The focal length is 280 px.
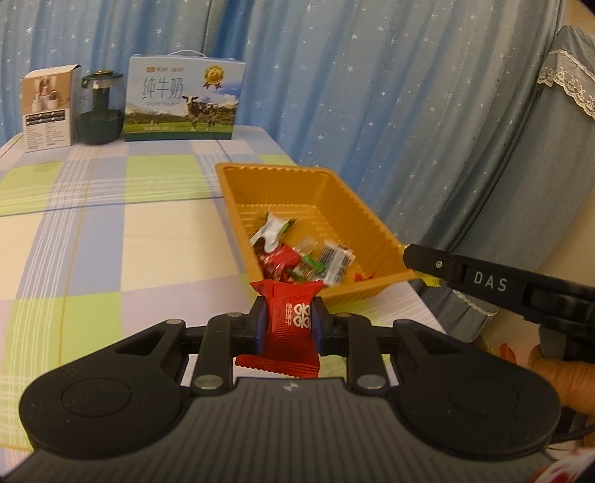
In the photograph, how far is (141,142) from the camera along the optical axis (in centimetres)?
55.6

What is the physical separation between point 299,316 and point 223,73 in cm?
60.9

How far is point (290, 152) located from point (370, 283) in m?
0.73

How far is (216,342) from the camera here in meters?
0.08

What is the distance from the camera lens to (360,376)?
0.06 meters

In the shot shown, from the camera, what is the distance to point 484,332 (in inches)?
42.97

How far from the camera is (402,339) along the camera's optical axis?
0.270 ft

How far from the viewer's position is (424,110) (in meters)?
0.90

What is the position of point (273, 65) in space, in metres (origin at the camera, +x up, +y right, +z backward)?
(0.522, -0.053, -0.743)

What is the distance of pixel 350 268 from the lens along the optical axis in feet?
1.30

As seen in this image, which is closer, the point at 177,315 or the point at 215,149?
the point at 177,315

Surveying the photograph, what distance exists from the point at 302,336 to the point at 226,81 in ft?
2.03

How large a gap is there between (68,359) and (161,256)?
6.97 inches

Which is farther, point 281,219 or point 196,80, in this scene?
point 196,80

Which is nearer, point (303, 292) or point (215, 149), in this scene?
point (303, 292)

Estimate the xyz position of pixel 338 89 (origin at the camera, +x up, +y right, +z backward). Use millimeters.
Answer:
(475, 156, -809)

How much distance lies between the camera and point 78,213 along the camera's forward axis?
0.33m

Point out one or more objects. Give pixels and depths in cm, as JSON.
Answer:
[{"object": "red candy", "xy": [288, 322], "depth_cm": 13.3}]
